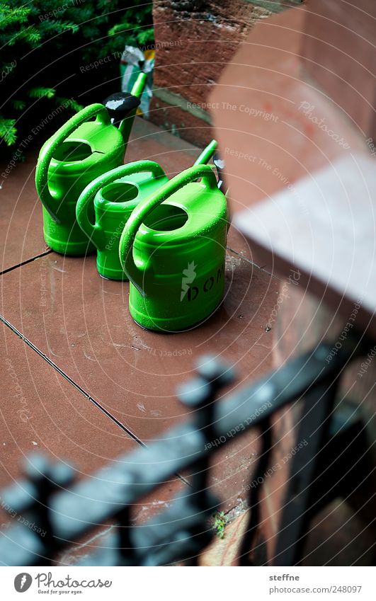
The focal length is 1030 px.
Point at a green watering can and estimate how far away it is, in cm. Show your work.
Position in the image: (81, 165)
Edges: (45, 240), (140, 74)
Span in the image = √((140 - 45)² + (240 - 74)²) = 191 px
True span ≈ 49.0 cm
Depth = focal length × true span / span in the image = 1030 × 49.0 / 191 = 264.2 cm
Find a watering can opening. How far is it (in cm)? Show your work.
Position in the image: (166, 218)
Edges: (144, 221), (187, 214)
Span in the image = √((187 - 144)² + (221 - 214)²) = 44 px
True span ≈ 10.7 cm
Depth = focal length × true span / span in the image = 1030 × 10.7 / 44 = 250.5 cm
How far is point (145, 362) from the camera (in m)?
2.433
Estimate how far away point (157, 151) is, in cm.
316.0
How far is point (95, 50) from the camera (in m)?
3.257
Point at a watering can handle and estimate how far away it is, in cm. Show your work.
Position in the image: (150, 207)
Edges: (122, 265), (197, 165)
Span in the image = √((197 - 122)² + (265 - 165)²) = 125 px
True span ≈ 28.2 cm
Depth = focal length × true span / span in the image = 1030 × 28.2 / 125 = 232.4 cm
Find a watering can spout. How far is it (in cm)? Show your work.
Position in the image: (125, 106)
Edges: (124, 143), (140, 73)
Span in the image = √((140 - 124)² + (143 - 73)²) = 72 px
True span ≈ 18.9 cm
Depth = focal length × true span / span in the image = 1030 × 18.9 / 72 = 270.4 cm
